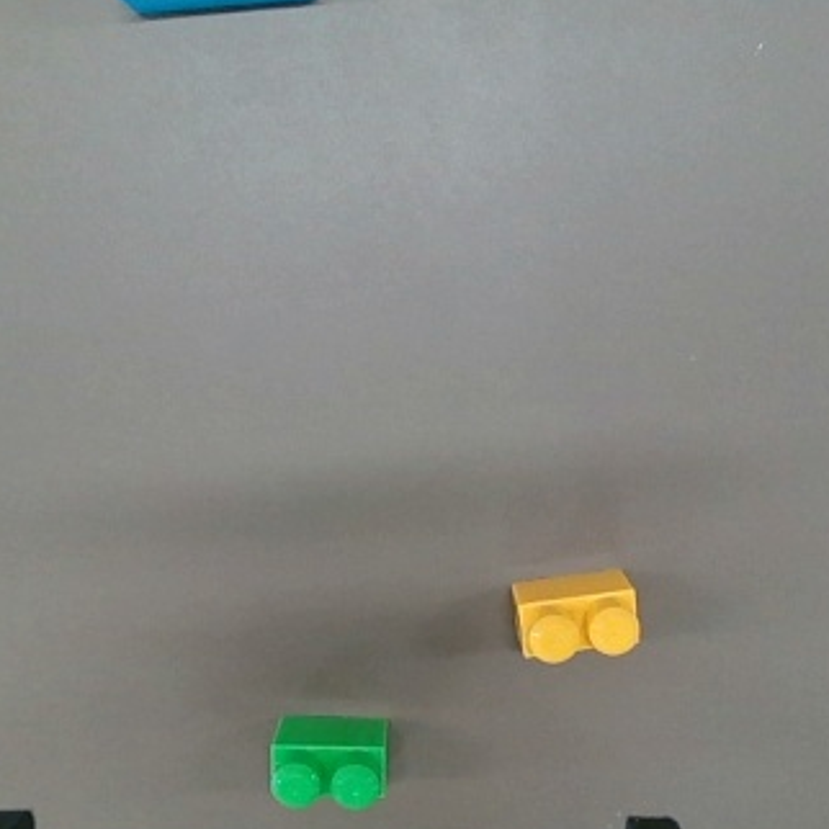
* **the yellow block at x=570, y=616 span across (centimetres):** 4.3
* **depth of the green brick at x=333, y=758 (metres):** 0.545
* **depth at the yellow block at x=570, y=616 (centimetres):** 52.4
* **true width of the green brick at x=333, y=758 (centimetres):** 4.2
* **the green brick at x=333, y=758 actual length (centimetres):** 6.3
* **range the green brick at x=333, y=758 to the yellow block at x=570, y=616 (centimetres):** 15.1
